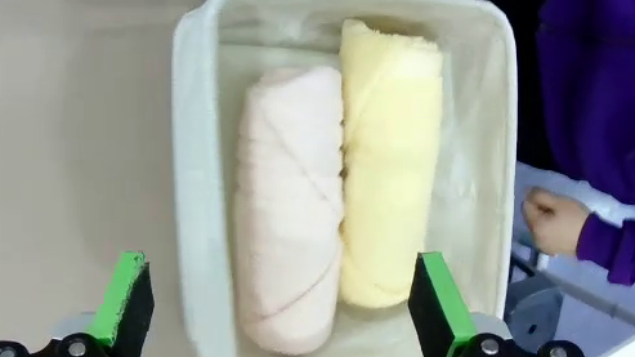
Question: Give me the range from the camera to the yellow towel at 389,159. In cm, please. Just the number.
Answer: 32.6

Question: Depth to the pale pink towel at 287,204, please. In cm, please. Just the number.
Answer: 32.0

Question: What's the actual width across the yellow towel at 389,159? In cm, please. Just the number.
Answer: 6.9

